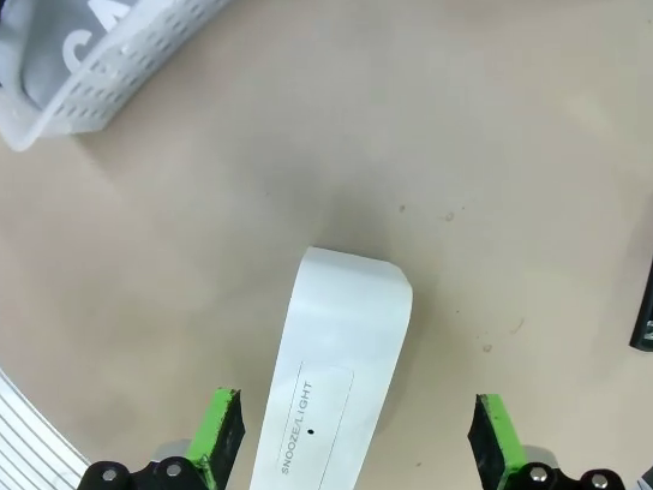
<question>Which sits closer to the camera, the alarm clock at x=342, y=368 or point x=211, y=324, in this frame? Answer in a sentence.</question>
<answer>In the depth comparison of the alarm clock at x=342, y=368 and point x=211, y=324, the closer one is the alarm clock at x=342, y=368.</answer>
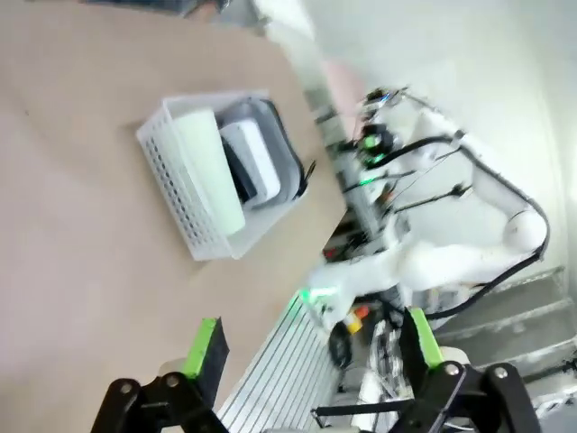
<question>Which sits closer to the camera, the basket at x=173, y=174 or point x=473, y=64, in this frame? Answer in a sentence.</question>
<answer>In the depth comparison of the basket at x=173, y=174 and point x=473, y=64, the closer one is the basket at x=173, y=174.</answer>
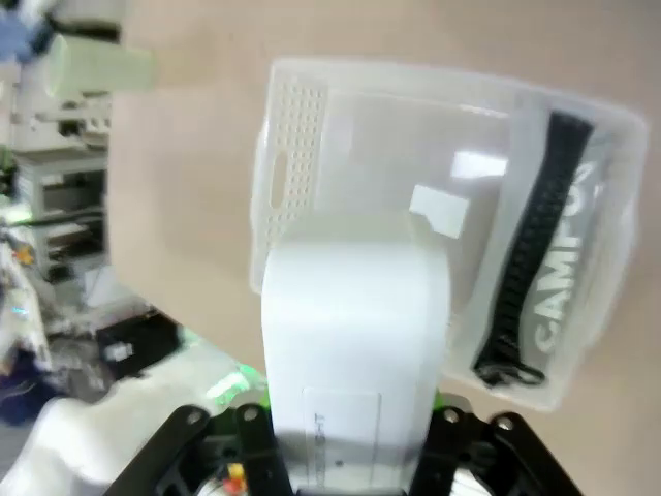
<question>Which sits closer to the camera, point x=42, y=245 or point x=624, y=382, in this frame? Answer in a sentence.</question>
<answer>In the depth comparison of point x=42, y=245 and point x=624, y=382, the closer one is point x=624, y=382.</answer>
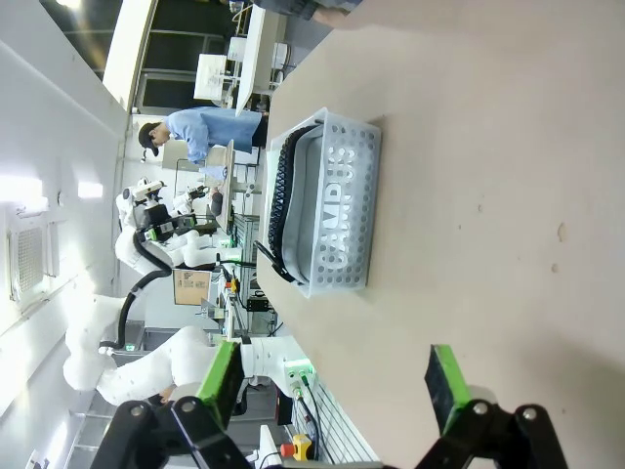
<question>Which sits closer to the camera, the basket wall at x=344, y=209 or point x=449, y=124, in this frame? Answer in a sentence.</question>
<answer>In the depth comparison of the basket wall at x=344, y=209 and point x=449, y=124, the closer one is point x=449, y=124.</answer>
